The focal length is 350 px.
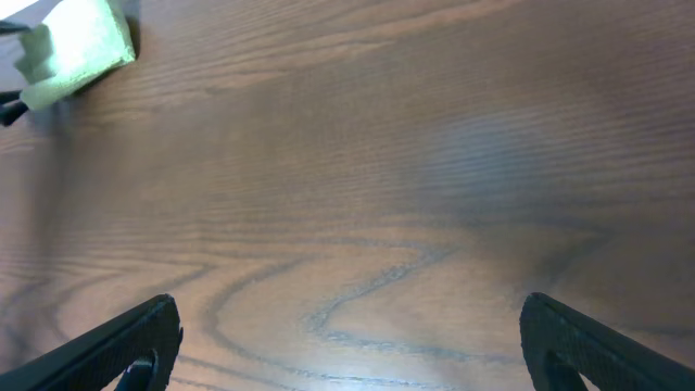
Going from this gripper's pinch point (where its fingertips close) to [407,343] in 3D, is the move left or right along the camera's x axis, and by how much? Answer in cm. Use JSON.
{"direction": "right", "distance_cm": 4.0}

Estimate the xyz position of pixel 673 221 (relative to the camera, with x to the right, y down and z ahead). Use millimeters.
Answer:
(178, 15, 188)

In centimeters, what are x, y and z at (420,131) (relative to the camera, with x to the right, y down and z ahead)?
(5.7, -4.6, 26.3)

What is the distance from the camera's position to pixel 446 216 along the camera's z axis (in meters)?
0.236

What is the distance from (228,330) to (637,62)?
1.108 feet

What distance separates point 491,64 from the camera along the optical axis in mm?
258

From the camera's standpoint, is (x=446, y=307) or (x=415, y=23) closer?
(x=446, y=307)

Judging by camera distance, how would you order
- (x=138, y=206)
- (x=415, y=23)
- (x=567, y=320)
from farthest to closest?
(x=138, y=206) > (x=415, y=23) > (x=567, y=320)

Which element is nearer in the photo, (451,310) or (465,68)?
(451,310)

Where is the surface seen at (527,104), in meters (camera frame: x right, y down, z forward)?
(0.125, -0.061, 0.239)

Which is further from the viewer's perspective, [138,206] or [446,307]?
[138,206]

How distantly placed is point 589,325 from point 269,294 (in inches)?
8.98

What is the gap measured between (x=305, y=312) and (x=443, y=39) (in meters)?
0.236

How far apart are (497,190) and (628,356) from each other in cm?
17.6

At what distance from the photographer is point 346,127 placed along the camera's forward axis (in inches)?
11.41

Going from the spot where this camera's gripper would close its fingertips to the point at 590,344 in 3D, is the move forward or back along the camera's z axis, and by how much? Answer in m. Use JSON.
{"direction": "back", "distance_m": 0.025}

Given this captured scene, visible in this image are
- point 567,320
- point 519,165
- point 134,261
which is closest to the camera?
point 567,320

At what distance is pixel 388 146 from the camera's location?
0.885 ft

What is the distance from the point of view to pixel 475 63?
26.4 centimetres

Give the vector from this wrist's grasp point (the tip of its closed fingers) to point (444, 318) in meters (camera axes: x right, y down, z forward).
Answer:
(0.062, 0.042, 0.121)

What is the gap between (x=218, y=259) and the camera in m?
0.297

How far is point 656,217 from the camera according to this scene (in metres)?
0.191

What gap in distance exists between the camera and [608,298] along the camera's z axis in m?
0.188

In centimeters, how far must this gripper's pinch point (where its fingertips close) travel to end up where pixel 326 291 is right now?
16.1

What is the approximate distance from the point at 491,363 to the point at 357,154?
0.546ft

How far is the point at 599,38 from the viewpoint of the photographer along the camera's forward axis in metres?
0.234

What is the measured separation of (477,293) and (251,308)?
0.165 meters
